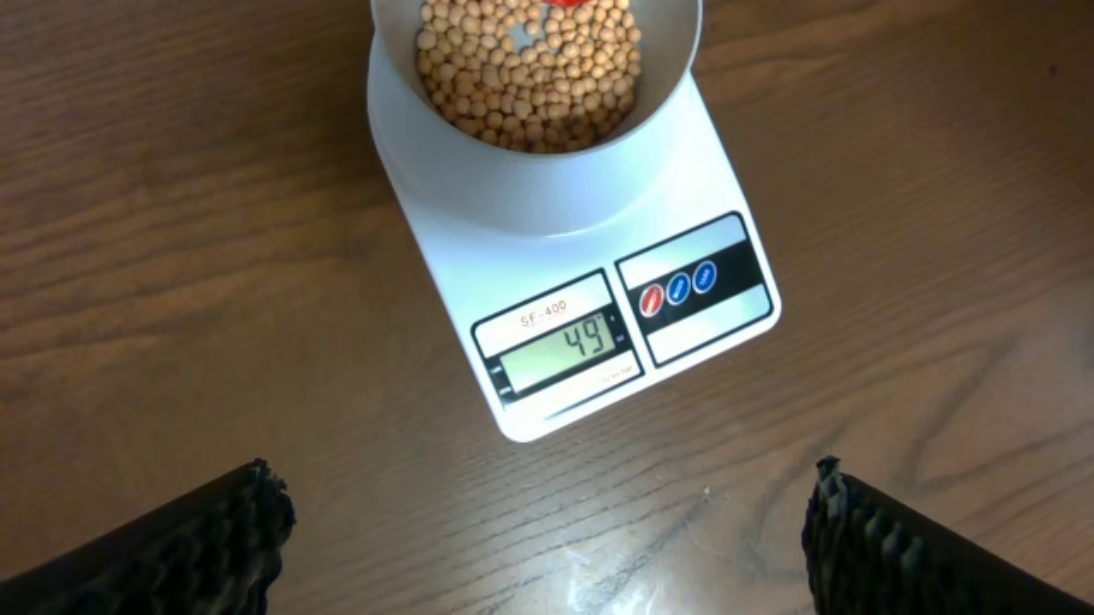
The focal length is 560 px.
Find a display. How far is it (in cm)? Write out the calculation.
Location: (578, 342)
Edge pixels: (508, 374), (607, 329)
Size in the image = sqrt((607 - 508)^2 + (374 - 329)^2) = 109 px
True size ≈ 5.1 cm
Depth = focal length * true size / size in the image = 560 * 5.1 / 109 = 26.2 cm
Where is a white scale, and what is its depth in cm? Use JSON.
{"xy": [590, 308], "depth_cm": 25.9}
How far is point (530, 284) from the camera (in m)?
0.254
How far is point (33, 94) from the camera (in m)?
0.251
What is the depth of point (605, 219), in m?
0.246
